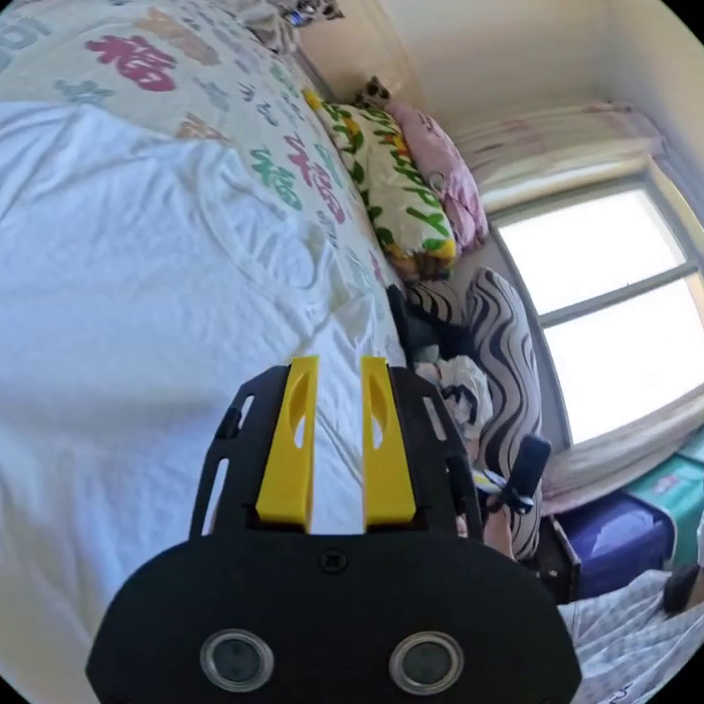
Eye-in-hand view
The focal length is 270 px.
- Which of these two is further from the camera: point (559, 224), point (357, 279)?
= point (559, 224)
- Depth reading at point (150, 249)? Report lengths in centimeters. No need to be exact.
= 16
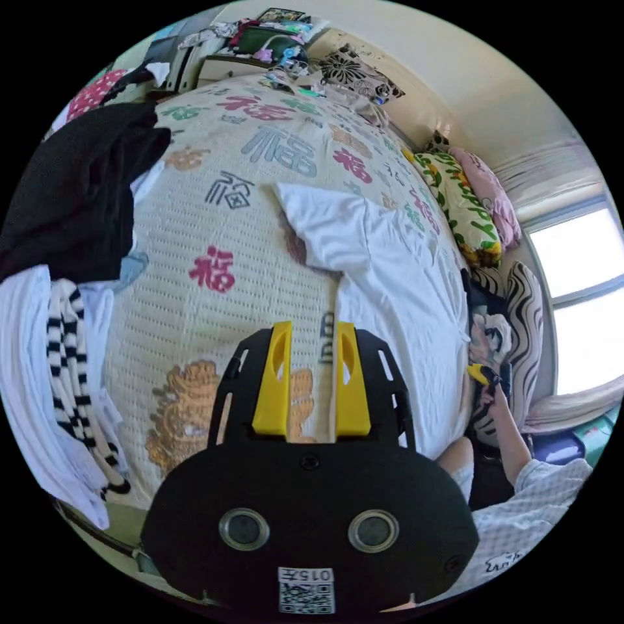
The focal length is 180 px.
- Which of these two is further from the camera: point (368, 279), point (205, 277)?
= point (368, 279)
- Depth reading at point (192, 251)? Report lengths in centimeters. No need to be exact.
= 19
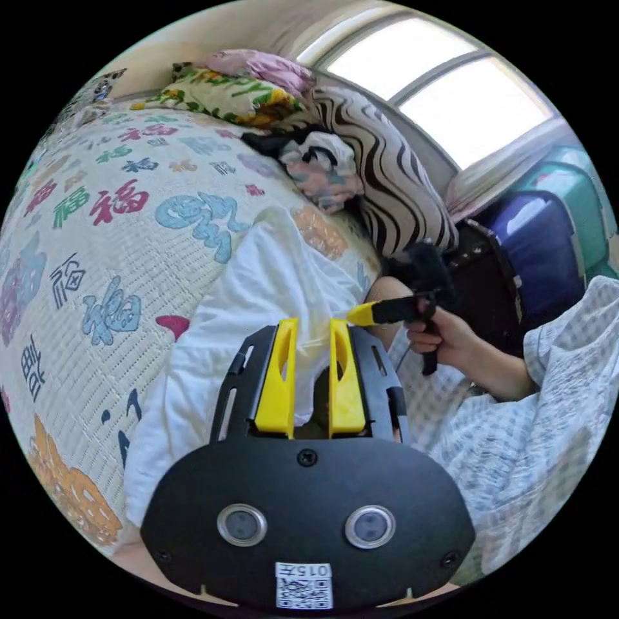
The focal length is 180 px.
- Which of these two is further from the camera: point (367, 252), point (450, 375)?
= point (367, 252)
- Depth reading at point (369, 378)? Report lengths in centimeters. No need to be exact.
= 8
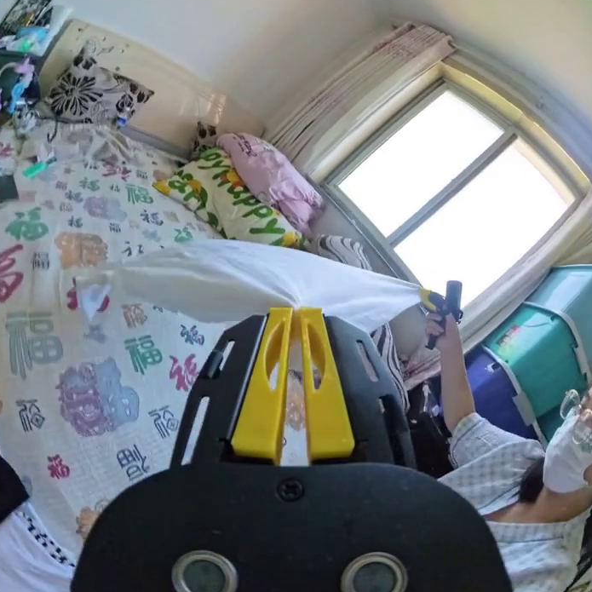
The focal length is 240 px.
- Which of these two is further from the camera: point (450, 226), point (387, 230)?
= point (387, 230)
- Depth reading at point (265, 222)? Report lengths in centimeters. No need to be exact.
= 153
